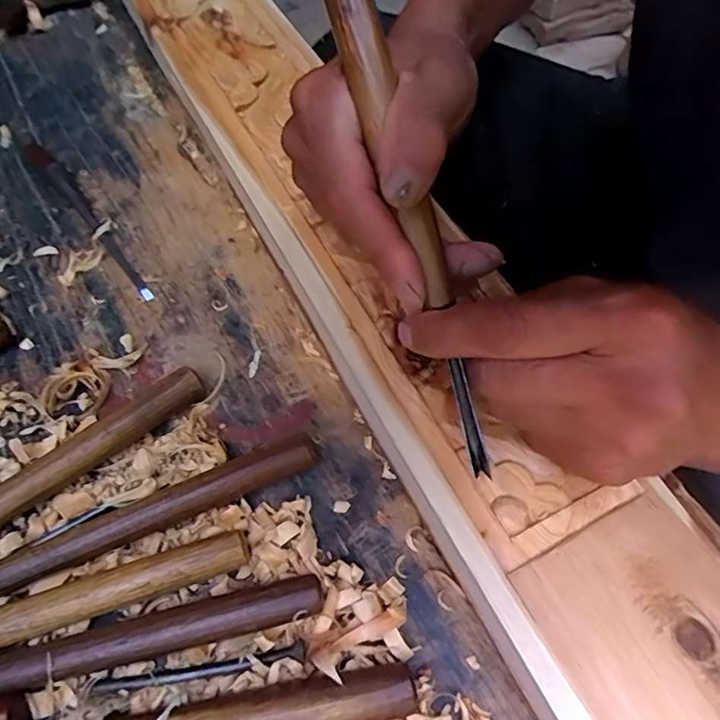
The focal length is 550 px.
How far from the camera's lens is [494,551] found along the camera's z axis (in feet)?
0.723

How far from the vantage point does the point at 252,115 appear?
34.4 centimetres

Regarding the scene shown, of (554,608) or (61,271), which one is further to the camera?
(61,271)

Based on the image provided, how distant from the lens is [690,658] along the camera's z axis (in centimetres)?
20.3

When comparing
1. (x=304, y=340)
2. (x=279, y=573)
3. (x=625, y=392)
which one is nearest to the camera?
(x=625, y=392)

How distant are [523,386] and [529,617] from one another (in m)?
0.088

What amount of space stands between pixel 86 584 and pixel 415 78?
0.237m

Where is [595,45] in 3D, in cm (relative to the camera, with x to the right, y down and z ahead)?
(53.6, -71.8, 125.4)

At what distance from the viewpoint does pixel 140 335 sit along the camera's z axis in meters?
0.294

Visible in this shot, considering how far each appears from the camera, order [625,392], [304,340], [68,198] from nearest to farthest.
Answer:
[625,392] → [304,340] → [68,198]

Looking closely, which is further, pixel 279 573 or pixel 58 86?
pixel 58 86

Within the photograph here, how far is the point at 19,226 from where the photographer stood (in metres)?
0.328

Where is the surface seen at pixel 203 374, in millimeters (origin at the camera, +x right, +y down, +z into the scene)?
(-81, 7, 282)

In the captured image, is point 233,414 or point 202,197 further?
point 202,197

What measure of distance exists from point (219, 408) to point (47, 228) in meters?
0.163

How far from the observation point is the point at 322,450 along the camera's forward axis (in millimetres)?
267

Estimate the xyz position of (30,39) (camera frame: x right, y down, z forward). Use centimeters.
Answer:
(-25.5, -24.8, 42.6)

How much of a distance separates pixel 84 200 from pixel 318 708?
0.988ft

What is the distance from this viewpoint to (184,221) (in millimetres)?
335

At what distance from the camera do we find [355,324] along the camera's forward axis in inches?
10.65

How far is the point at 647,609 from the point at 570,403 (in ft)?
0.291

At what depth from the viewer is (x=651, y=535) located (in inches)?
9.03

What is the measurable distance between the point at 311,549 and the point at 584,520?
0.382ft
